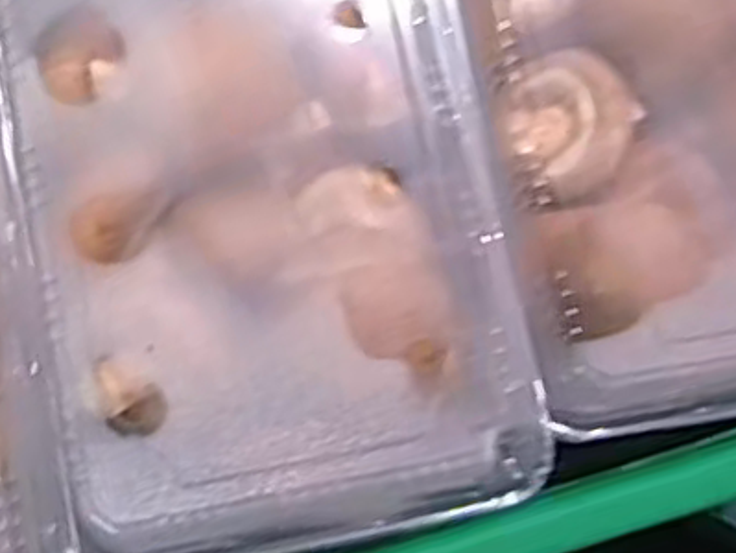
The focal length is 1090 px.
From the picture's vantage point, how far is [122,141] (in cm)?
28.4

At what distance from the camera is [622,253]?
0.976 ft

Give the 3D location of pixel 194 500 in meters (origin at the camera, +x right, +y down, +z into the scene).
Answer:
(-0.043, 0.054, 0.265)

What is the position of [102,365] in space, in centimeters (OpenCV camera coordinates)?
(-6.6, 2.2, 26.8)

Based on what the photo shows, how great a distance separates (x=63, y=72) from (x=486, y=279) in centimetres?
13.5

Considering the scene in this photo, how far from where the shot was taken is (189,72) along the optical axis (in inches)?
11.21

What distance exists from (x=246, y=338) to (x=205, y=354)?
0.036ft

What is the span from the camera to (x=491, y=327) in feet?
0.93

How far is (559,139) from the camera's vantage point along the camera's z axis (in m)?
0.33

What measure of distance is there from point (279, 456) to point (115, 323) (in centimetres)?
5.2

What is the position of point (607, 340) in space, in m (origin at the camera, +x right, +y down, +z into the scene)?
(0.061, 0.016, 0.293)

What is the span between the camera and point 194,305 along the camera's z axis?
27.2cm

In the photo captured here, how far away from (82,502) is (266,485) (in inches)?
1.80

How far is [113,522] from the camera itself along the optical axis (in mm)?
264

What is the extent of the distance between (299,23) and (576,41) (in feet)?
0.28

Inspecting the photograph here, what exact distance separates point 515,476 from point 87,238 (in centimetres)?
12.8

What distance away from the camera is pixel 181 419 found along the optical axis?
0.873ft

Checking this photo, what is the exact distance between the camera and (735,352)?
303 millimetres
